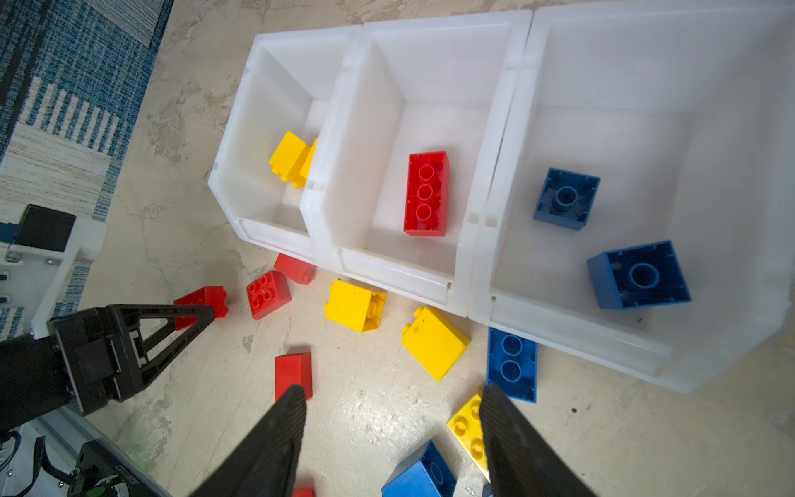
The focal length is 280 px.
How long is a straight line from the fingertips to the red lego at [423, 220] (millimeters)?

Close to 152 mm.

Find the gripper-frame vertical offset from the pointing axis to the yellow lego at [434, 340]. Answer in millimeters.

Move the gripper 61 mm down.

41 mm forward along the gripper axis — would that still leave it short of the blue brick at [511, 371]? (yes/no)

yes

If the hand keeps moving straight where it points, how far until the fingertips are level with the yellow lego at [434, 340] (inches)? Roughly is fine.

Approximately 4 in.

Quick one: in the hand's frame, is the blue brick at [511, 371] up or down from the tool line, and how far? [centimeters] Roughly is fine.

It's 7 cm down.

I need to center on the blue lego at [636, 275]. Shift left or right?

For the blue lego at [636, 275], it's right.

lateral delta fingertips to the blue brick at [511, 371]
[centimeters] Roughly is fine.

8 cm right or so.

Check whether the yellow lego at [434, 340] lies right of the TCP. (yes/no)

yes

